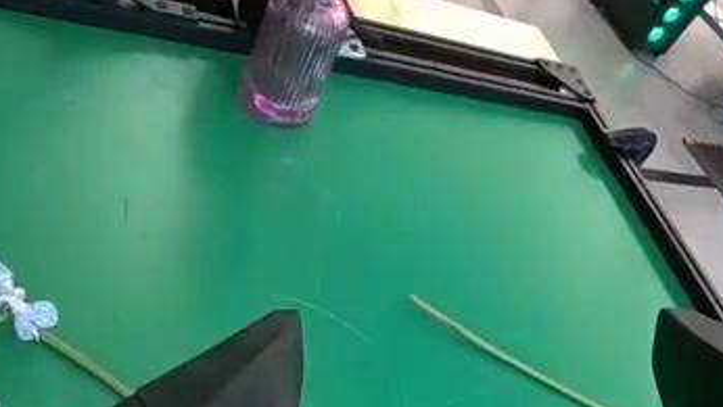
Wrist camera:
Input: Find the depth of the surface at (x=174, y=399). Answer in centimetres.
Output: 7.3 centimetres from the camera.
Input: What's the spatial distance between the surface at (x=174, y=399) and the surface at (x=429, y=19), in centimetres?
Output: The distance is about 75.2 centimetres.
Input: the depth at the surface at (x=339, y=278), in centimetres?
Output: I'd estimate 46.4 centimetres.
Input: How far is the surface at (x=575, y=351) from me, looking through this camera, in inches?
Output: That's 19.7 inches.
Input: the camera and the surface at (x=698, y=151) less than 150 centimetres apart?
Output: No.
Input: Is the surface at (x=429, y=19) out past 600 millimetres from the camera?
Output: Yes.
